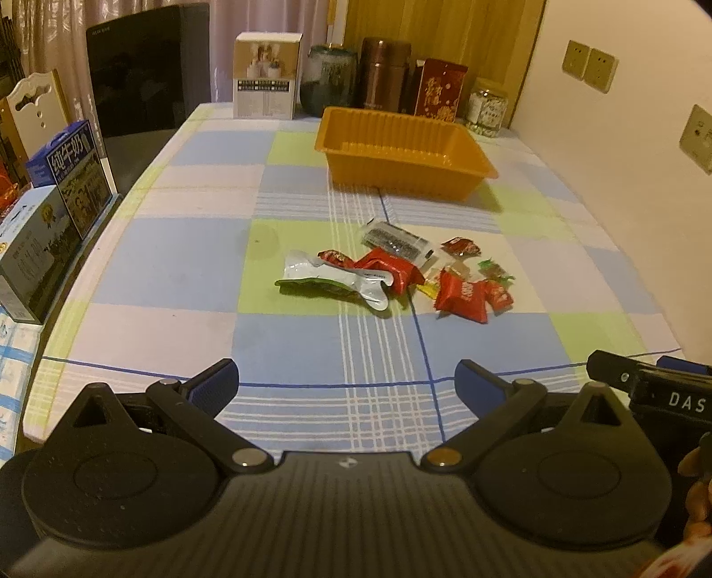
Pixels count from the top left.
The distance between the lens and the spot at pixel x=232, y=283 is 0.330 m.
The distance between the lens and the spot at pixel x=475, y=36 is 0.620 m.
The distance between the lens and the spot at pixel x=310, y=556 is 0.036 m.
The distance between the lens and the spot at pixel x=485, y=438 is 0.066 m.
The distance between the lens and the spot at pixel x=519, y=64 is 0.672 m.
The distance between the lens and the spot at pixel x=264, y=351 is 0.282 m.
